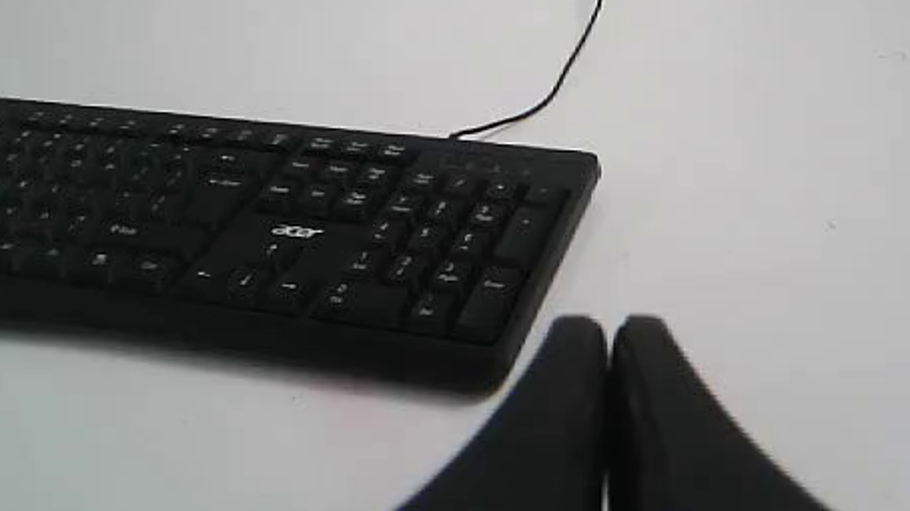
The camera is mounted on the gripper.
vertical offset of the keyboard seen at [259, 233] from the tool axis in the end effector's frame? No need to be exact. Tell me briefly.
It's 0.10 m down in the gripper's frame.

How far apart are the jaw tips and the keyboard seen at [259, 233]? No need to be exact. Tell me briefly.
Estimated at 0.33 m.

